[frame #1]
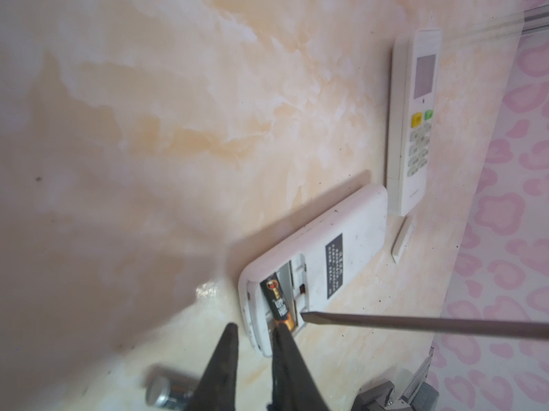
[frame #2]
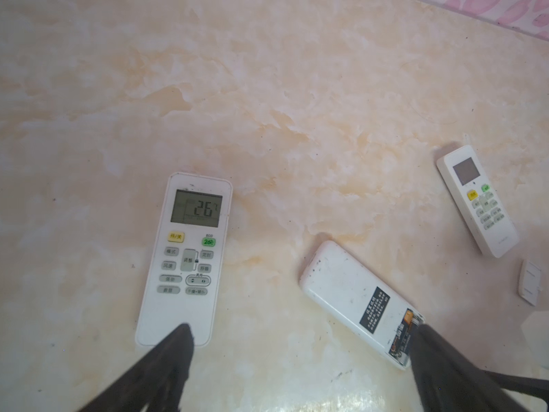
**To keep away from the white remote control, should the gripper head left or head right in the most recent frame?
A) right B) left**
A)

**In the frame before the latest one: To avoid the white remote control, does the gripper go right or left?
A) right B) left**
B)

